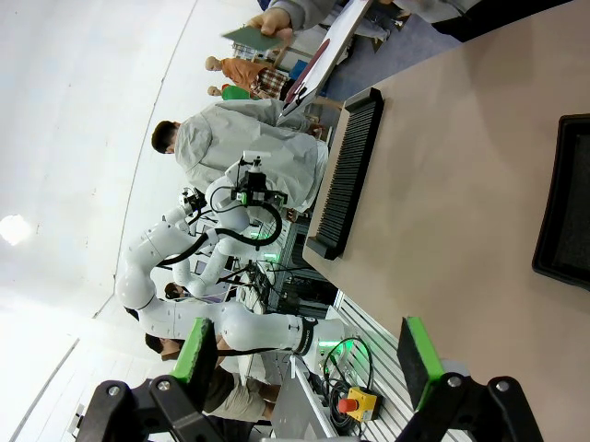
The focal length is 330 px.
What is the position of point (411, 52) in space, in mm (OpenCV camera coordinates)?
(981, -1492, 2442)

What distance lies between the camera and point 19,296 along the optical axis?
132.02 inches

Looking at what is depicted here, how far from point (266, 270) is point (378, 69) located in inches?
91.63

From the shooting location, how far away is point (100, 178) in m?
4.301

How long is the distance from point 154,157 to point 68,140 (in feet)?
4.625

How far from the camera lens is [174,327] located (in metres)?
0.876

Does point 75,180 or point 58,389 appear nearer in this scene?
point 58,389

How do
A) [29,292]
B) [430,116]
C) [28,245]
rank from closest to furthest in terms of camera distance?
1. [430,116]
2. [29,292]
3. [28,245]

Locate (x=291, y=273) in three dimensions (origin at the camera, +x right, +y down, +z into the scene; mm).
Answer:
(-30, 302, 2174)

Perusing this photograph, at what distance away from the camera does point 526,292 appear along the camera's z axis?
33.8 cm

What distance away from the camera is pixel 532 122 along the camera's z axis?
0.370 metres

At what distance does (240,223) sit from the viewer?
1003mm

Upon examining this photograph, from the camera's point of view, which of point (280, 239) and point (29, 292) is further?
point (29, 292)

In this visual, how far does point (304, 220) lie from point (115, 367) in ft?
8.828

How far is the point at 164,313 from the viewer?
0.869 metres

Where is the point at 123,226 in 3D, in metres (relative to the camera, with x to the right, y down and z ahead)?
(-2.610, -0.031, 4.577)

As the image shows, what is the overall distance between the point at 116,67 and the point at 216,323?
15.421 feet

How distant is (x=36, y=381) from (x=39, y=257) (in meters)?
2.770

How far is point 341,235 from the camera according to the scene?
2.841ft

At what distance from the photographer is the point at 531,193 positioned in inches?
14.21

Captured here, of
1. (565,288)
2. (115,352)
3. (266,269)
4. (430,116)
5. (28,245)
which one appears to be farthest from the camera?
(28,245)

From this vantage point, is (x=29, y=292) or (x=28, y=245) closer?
(x=29, y=292)

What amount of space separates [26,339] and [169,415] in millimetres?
4066
